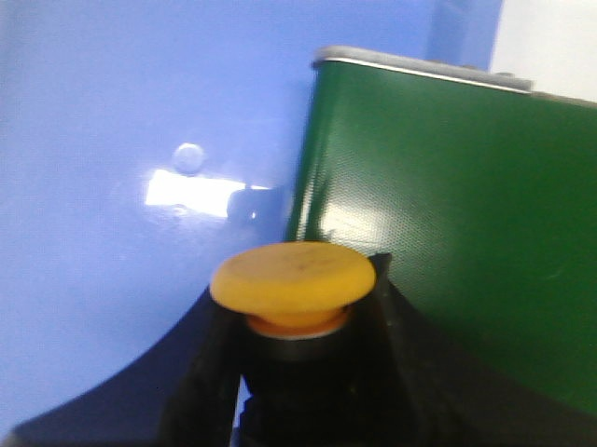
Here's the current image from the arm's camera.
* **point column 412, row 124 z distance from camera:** 171 mm
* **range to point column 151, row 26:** 236 mm
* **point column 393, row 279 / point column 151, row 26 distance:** 175 mm
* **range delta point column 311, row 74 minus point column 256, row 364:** 136 mm
